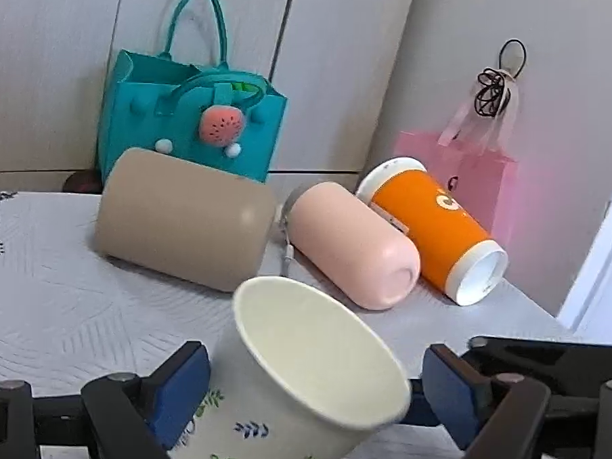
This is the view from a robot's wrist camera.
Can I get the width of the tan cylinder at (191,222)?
72 millimetres.
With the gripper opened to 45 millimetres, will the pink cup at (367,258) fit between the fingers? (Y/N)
N.
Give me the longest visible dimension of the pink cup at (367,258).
115 millimetres.
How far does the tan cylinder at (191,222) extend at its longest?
106 millimetres.
